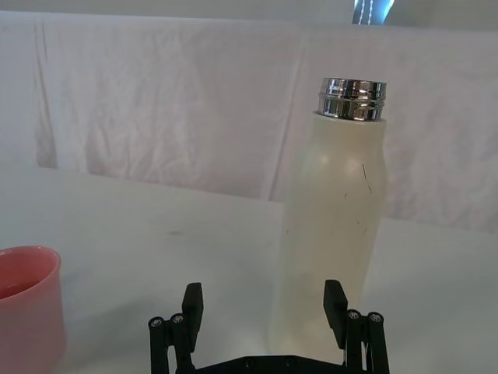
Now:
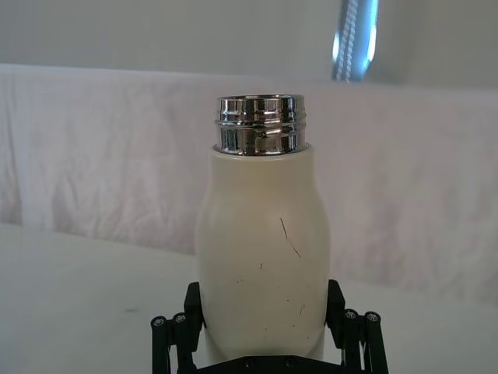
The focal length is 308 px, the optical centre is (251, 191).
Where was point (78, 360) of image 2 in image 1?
[141, 266]
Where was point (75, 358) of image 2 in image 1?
[138, 265]
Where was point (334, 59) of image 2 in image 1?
[355, 5]
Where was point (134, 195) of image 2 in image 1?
[163, 140]
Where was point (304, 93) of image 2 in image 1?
[329, 37]
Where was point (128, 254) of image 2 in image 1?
[163, 192]
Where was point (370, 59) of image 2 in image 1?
[391, 4]
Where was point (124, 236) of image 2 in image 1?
[154, 180]
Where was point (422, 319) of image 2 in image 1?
[432, 244]
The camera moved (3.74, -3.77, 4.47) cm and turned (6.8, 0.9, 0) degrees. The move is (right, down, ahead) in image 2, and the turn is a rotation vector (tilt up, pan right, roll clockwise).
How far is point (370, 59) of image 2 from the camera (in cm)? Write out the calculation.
Match in image 1: (391, 4)
Lens distortion: small
Without the rotation = (391, 4) rotated by (-6.8, -0.9, 0) degrees = (377, 52)
Disparity in x = 377 − 370 = 7 px, too small to triangulate
Estimated depth ≈ 65.8 cm
